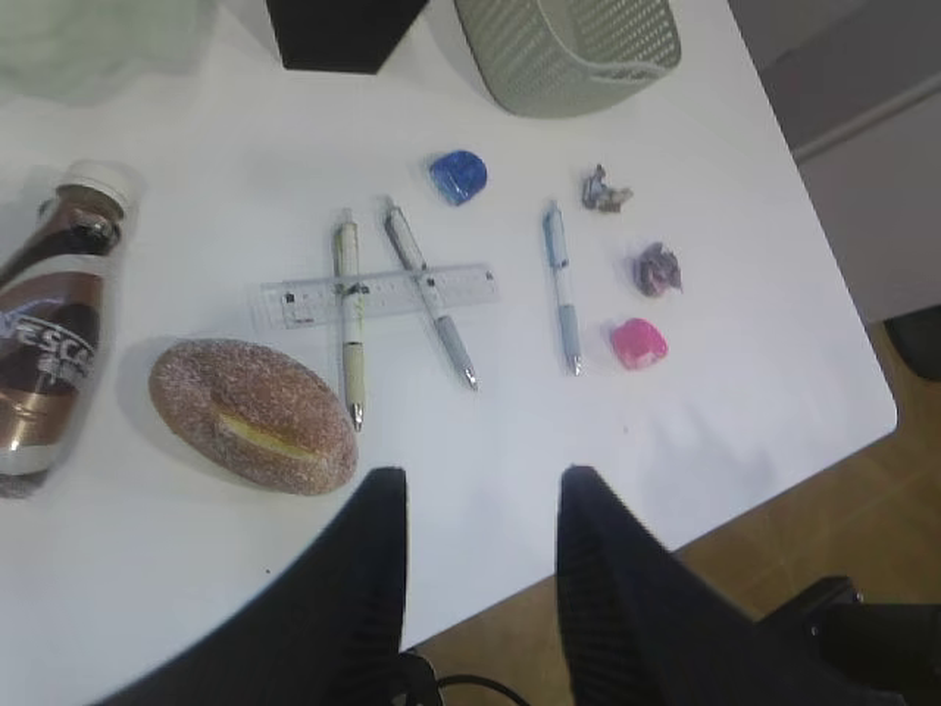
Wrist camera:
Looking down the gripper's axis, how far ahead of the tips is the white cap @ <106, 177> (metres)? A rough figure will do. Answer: 0.27 m.
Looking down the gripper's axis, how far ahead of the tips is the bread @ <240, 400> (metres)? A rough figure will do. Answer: 0.21 m.
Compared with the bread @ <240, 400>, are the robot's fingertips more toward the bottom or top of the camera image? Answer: Bottom.
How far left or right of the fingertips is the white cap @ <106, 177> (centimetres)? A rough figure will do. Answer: Left by 19 cm.
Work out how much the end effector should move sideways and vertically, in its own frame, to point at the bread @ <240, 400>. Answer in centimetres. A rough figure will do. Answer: Left by 12 cm, down by 9 cm.
